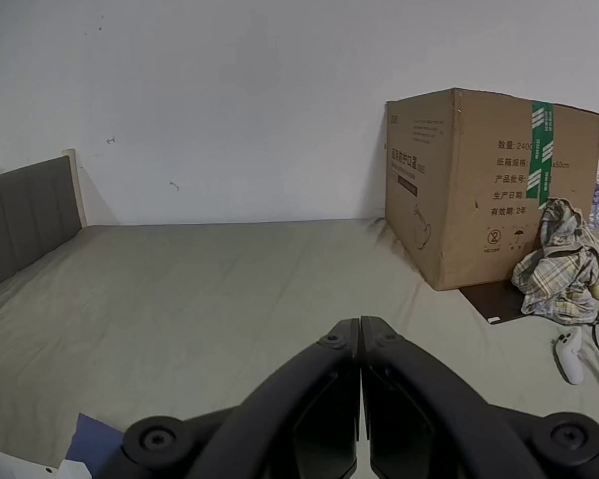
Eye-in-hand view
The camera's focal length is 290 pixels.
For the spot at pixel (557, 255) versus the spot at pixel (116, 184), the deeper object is the spot at pixel (116, 184).
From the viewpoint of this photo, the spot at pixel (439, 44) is 90.7 cm away.
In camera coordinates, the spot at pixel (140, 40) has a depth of 96.7 cm.
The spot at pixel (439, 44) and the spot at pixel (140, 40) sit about 131.1 cm from each other.
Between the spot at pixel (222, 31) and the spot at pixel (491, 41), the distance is 118.0 cm.
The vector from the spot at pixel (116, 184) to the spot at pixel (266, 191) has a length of 75.0 cm.
